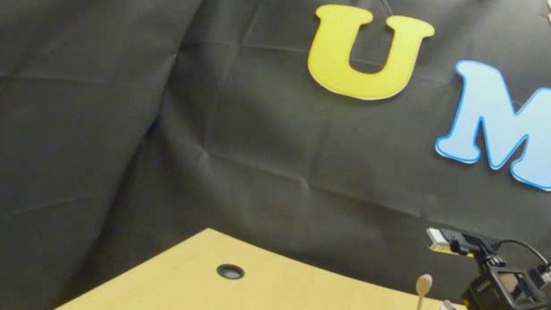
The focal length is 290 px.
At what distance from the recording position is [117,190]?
0.876m

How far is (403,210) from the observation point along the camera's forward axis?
0.743m

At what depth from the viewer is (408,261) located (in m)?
0.713

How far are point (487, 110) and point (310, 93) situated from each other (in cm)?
55.3

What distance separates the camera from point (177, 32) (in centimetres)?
98.4

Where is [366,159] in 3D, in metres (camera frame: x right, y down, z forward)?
(0.262, 0.011, 0.801)

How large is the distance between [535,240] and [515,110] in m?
0.469

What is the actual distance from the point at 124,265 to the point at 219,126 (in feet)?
2.264

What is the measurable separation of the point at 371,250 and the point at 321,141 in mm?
397

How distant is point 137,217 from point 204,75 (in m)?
0.642

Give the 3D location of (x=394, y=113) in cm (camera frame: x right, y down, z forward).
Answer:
(34.3, -14.7, 79.0)

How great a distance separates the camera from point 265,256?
69.4 centimetres

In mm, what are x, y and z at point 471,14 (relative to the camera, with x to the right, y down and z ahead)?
(638, -606, 729)

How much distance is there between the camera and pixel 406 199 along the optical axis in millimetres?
744

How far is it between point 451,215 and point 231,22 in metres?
1.085

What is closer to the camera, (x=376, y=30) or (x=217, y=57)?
(x=376, y=30)

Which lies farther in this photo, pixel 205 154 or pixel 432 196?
pixel 205 154

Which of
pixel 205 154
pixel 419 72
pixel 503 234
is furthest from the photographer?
pixel 205 154

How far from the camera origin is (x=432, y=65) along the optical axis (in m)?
0.769

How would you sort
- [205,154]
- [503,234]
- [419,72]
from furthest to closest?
1. [205,154]
2. [419,72]
3. [503,234]

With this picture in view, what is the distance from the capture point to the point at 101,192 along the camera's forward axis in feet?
2.629

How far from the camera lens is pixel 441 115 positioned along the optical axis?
0.739 m

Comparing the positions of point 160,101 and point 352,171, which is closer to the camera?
point 352,171
